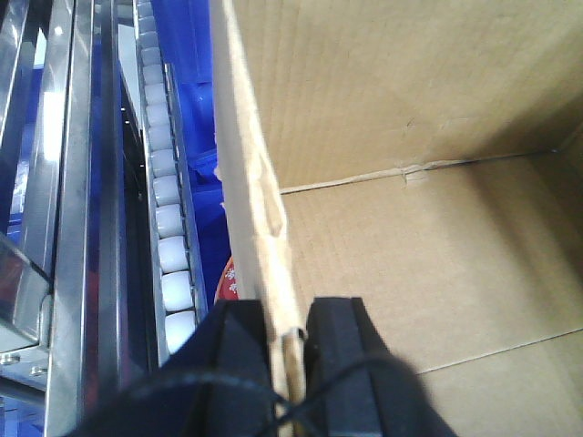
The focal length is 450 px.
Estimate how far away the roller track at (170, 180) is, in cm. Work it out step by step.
Physical span: about 4.1 cm
Edges: (147, 182), (188, 179)
Span in pixels = sqrt((188 - 147)^2 + (182 - 179)^2) = 41 px
Depth = focal length * physical span / span in pixels = 450 * 4.1 / 41 = 45.0 cm
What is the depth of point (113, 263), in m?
0.40
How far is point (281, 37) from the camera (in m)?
0.23
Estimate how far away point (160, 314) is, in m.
0.39
